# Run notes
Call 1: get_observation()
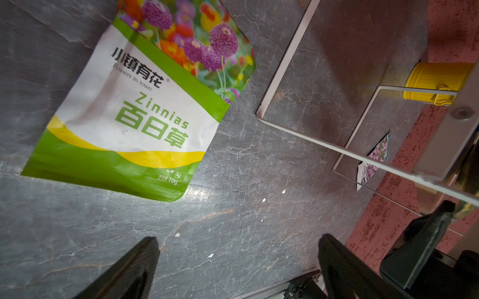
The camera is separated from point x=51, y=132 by 4.5 inches.
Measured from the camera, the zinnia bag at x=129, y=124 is 5.4 inches away.
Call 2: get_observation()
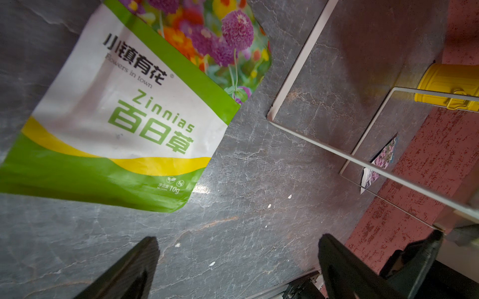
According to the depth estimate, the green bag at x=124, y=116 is 4.4 inches from the camera.
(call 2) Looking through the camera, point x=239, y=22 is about 5.0 inches away.
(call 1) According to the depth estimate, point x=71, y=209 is 5.6 inches from the camera.
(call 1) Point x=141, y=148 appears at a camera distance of 5.9 inches.
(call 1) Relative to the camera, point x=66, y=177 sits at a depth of 4.8 inches.
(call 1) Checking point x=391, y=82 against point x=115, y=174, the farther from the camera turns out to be point x=391, y=82.
